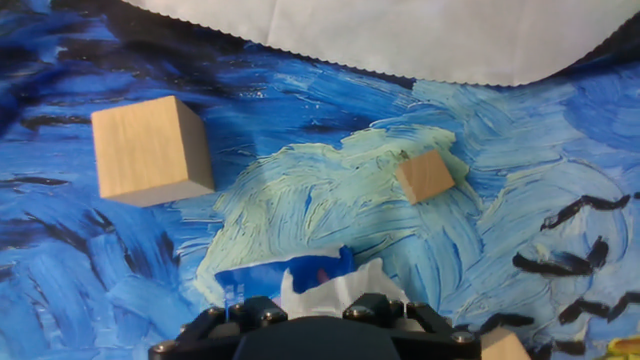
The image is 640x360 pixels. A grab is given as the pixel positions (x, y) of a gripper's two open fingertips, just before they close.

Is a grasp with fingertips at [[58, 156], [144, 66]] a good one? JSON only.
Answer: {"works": false, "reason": "slips"}

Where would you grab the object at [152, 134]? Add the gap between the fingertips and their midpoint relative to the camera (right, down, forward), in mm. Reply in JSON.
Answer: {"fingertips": [[115, 205], [199, 110]], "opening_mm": 90, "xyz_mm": [-119, -13, 326]}

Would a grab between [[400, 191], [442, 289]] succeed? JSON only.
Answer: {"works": false, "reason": "finger_hits_object"}

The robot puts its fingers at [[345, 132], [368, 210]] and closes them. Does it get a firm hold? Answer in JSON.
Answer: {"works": false, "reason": "misses"}

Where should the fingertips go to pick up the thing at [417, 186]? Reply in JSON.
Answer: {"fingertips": [[389, 194], [453, 165]]}

